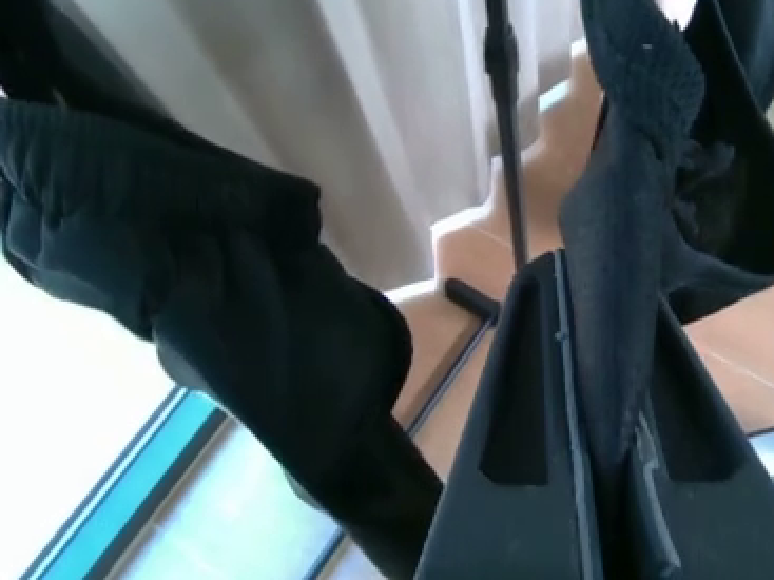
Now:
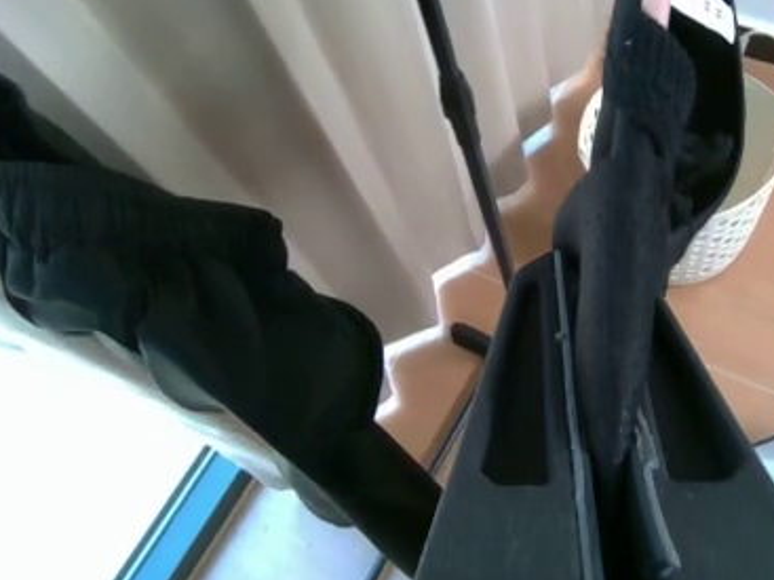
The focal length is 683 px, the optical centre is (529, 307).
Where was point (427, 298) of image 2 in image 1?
[424, 250]
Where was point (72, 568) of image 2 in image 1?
[36, 494]
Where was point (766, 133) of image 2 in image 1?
out of view
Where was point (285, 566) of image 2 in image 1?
[256, 508]
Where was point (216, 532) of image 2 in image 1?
[186, 468]
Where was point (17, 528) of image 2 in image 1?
out of view
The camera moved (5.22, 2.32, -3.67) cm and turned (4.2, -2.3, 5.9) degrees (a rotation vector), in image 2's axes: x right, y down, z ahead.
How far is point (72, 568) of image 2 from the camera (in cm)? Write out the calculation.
Match in image 1: (36, 494)
Lens distortion: too large to triangulate
Depth: about 118.8 cm
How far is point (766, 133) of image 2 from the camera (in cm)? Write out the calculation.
Match in image 1: out of view, so can't triangulate
Depth: about 134.4 cm
